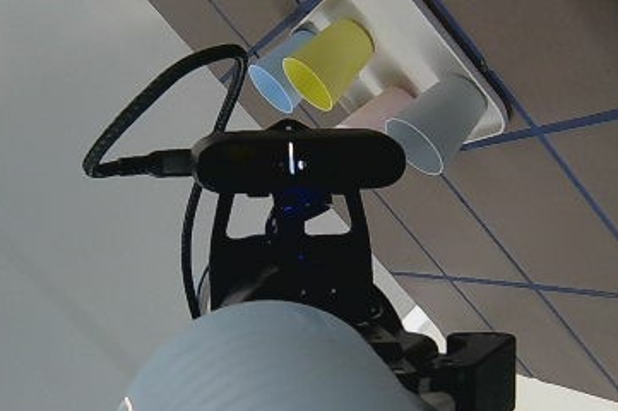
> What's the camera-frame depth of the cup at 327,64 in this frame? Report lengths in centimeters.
87.3 cm
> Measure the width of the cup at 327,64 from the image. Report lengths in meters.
0.064 m
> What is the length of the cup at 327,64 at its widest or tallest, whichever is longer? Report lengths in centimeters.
10.0 cm
